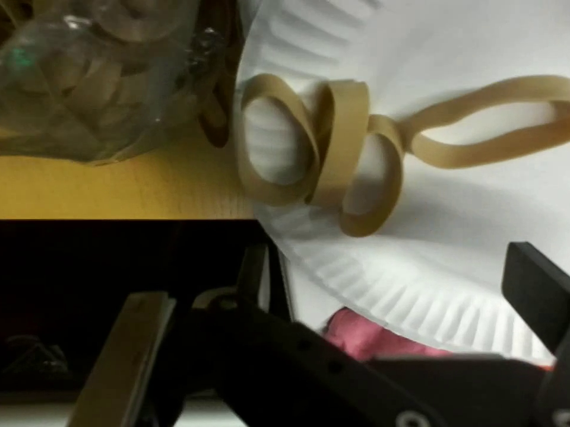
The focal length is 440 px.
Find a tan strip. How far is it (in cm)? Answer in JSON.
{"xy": [554, 89], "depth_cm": 13.6}
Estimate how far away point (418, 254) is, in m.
0.211
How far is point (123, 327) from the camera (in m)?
0.104
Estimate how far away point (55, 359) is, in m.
1.237
